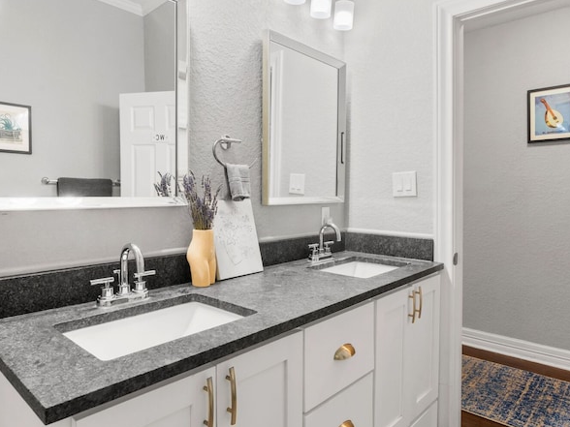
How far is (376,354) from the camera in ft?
4.57

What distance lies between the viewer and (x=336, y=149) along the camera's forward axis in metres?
2.15

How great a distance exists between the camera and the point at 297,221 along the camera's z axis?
195 centimetres

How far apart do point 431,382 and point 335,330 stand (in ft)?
2.87

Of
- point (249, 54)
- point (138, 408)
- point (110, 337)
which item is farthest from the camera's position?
point (249, 54)

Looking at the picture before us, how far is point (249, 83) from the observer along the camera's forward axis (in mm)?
1706

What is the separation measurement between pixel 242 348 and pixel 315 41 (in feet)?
5.45

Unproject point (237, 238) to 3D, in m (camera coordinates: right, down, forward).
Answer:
(-0.18, 0.10, 1.58)

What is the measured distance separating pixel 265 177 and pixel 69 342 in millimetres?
1055

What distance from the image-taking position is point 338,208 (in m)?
2.19

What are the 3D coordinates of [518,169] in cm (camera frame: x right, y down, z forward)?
(162, -30, 280)

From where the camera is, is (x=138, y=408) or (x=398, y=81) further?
(x=398, y=81)

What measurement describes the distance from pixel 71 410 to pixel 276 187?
1.30 metres

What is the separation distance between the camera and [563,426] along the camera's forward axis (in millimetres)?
1973

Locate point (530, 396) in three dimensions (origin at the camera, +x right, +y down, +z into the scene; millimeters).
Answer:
(1387, 1034, 2264)

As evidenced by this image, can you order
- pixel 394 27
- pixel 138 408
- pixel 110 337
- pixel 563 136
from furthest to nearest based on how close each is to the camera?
pixel 563 136
pixel 394 27
pixel 110 337
pixel 138 408

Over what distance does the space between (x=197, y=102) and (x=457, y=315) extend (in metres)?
1.49

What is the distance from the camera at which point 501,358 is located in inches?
110

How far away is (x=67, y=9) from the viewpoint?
3.87 feet

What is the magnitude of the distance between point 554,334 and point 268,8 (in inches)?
106

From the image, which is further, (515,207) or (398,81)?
(515,207)

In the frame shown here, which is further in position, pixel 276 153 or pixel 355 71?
pixel 355 71

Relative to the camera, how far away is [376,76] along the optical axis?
81.9 inches
